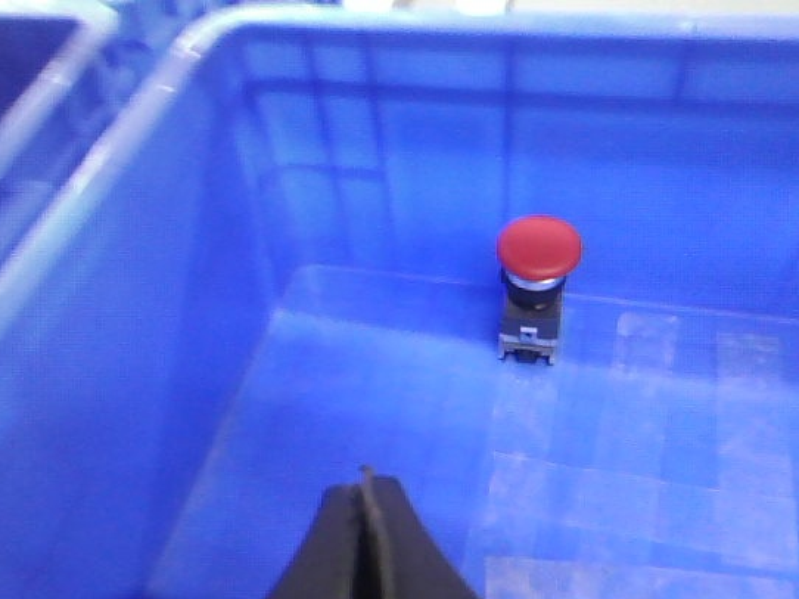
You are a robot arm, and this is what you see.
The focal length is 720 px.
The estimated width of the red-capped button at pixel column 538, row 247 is 1.4 inches.
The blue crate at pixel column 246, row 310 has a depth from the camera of 14.8 inches.
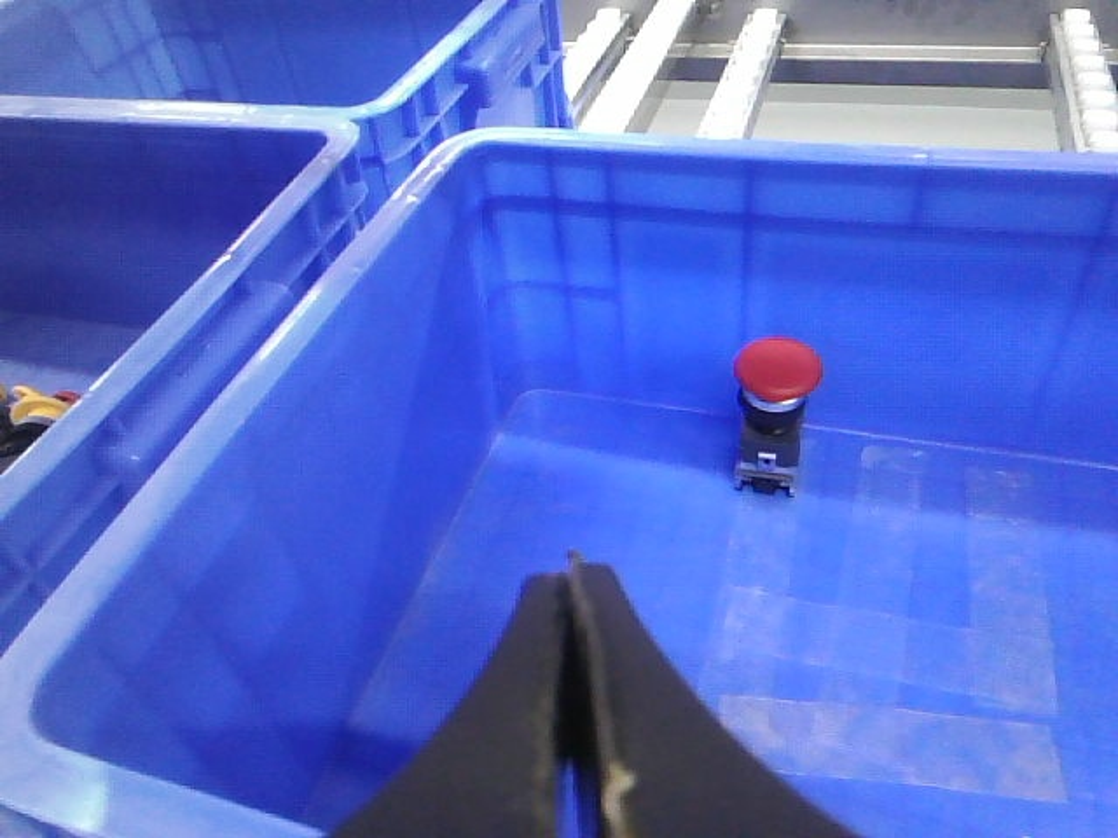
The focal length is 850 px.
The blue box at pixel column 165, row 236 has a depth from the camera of 19.2 inches.
